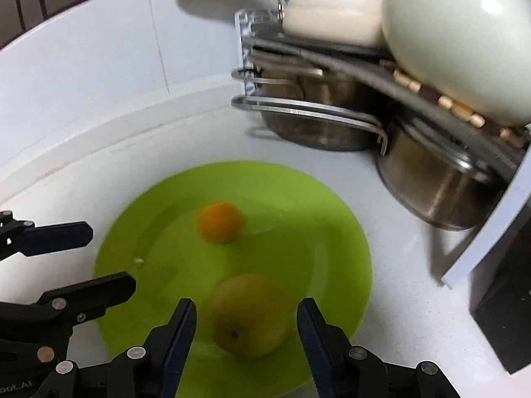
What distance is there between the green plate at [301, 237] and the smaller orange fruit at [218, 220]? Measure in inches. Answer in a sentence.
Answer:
The green plate at [301, 237] and the smaller orange fruit at [218, 220] sit about 2.8 inches from each other.
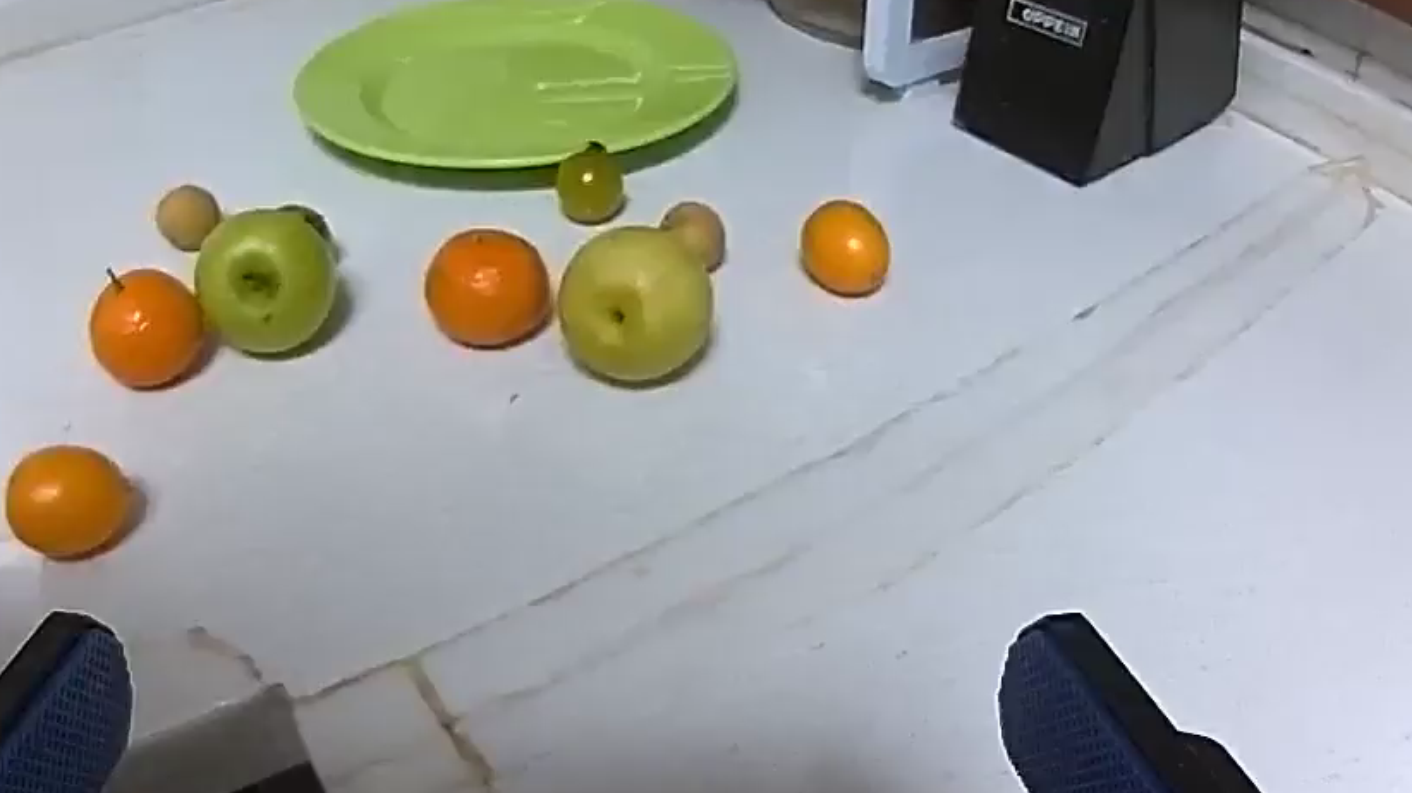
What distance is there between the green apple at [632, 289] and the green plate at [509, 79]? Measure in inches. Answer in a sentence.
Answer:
The green apple at [632, 289] and the green plate at [509, 79] sit about 10.1 inches from each other.
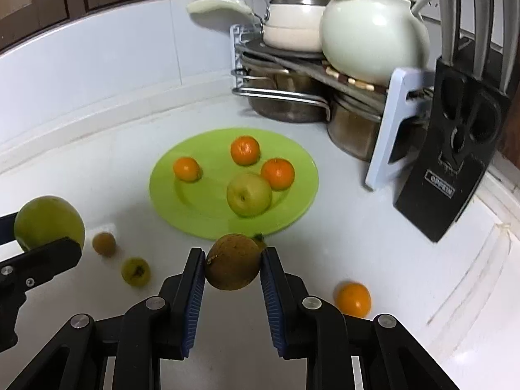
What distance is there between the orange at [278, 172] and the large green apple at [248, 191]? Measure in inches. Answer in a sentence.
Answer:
The orange at [278, 172] and the large green apple at [248, 191] sit about 2.3 inches from each other.
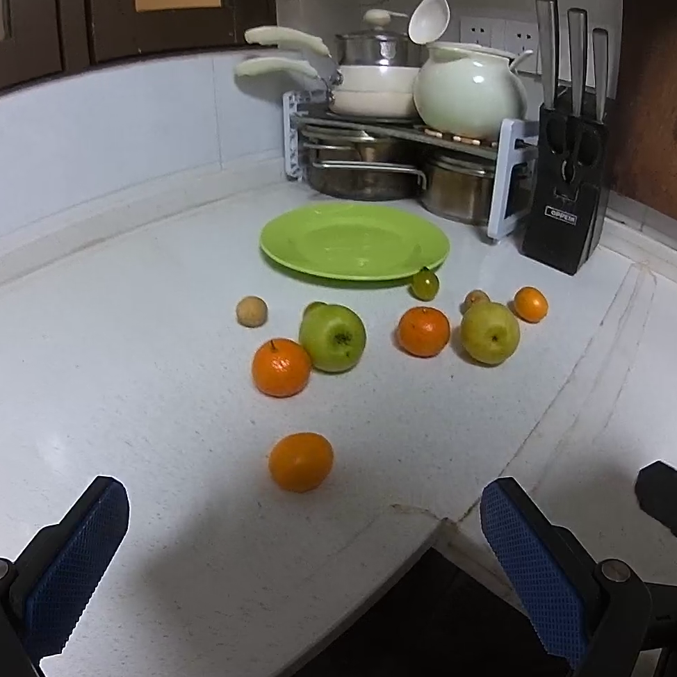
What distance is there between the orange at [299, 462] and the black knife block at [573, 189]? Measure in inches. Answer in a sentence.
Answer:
The orange at [299, 462] and the black knife block at [573, 189] sit about 17.7 inches from each other.
